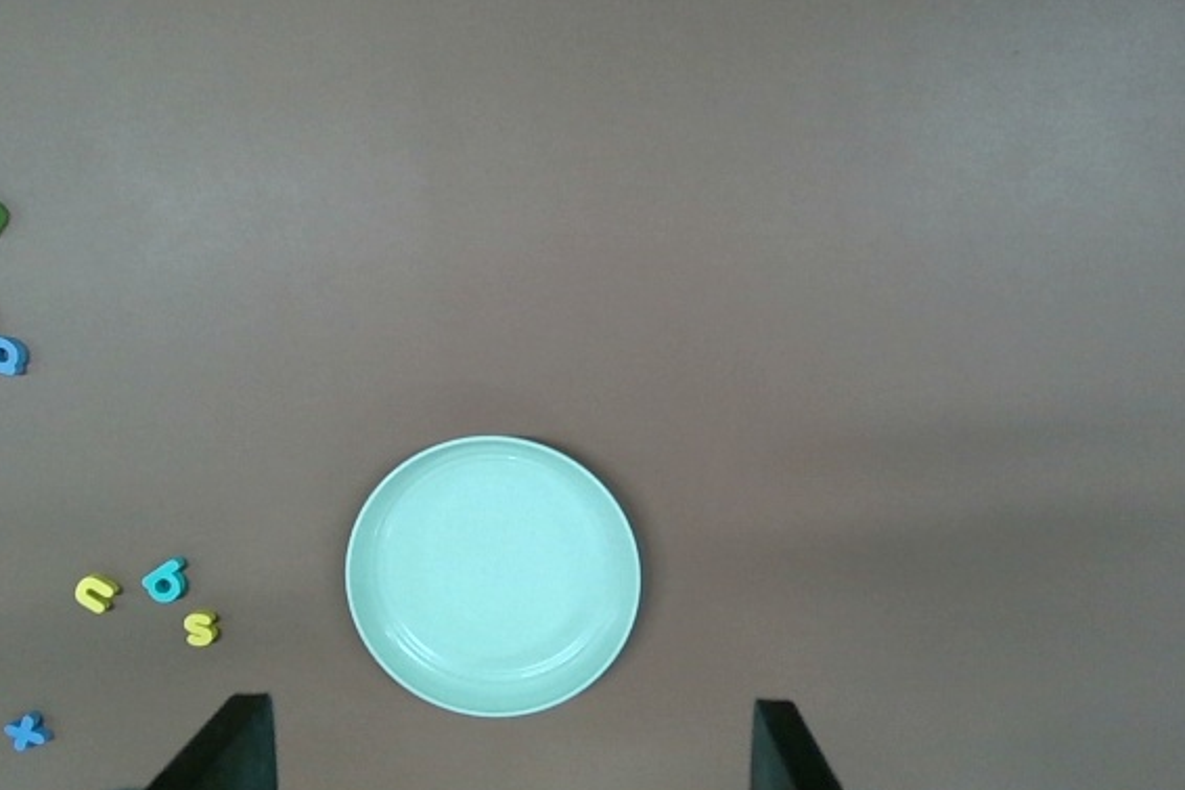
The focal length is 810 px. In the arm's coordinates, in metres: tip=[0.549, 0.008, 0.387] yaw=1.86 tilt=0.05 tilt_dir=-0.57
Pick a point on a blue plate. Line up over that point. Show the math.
Blue plate: at (493, 556)
Going straight down, the gripper lands at: (574, 425)
Offset right in the picture ≈ -0.057 m
Offset up in the picture ≈ -0.090 m
Picture right, in the arm's axes = (cos(yaw), sin(yaw)) = (cos(1.86), sin(1.86)) = (-0.285, 0.958)
Picture up, in the arm's axes = (-sin(yaw), cos(yaw)) = (-0.958, -0.285)
Move = offset right × picture right + offset up × picture up = -0.057 × (-0.285, 0.958) + (-0.090) × (-0.958, -0.285) = (0.102, -0.029) m
New position = tip + move = (0.549, 0.008) + (0.102, -0.029) = (0.651, -0.021) m
Distance to move = √(0.102² + (-0.029)²) = 0.106 m
Lined up before the move (within 0.02 m)? 0.106 ≥ 0.02, so no
